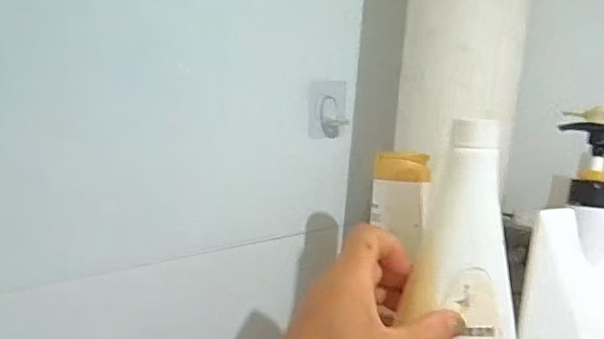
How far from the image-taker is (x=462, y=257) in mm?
321

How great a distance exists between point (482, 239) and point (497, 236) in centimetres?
1.0

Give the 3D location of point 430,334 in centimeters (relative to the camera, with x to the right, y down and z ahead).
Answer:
(7.8, 10.1, 29.7)

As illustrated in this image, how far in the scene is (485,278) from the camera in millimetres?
318

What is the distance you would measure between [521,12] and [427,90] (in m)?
0.102

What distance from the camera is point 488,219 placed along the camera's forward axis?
32.2cm

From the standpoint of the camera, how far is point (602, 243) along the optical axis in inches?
13.77

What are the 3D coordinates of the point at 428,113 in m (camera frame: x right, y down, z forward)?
(0.113, -0.048, 0.453)

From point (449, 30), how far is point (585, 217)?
0.191 m

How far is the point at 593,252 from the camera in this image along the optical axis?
0.348m

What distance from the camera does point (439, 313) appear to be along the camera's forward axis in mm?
304

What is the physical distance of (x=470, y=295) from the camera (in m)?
0.317

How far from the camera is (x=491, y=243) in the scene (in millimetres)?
322

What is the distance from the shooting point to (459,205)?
32.3 cm

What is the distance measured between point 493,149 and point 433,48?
0.521 feet

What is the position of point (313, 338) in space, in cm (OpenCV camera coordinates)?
(0.7, 9.8, 28.3)
